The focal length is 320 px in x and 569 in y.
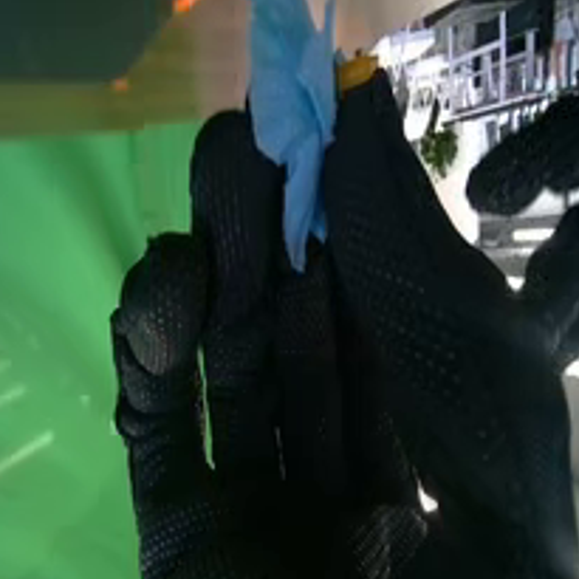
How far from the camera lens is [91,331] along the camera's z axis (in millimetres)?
1051

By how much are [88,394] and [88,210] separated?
0.348m

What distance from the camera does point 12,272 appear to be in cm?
89.7

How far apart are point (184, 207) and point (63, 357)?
0.506m

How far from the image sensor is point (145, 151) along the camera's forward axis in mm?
1143

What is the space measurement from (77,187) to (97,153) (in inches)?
3.49

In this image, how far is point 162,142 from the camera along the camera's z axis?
1179mm

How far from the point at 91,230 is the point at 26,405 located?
352 millimetres

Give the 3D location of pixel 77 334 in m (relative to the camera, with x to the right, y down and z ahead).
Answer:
(-0.695, 0.083, 1.023)

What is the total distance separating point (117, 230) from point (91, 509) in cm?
55.8

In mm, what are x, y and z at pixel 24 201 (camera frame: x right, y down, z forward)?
(-772, -143, 904)

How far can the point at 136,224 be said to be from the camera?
1142 mm

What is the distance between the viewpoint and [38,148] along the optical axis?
3.021ft

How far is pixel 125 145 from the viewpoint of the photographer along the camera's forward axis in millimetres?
1101

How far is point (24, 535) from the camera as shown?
0.951 m

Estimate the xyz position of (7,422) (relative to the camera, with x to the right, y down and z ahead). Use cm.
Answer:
(-83.0, 21.9, 90.8)

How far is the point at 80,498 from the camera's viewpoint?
3.476 feet

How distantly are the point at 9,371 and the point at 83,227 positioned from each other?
1.016ft
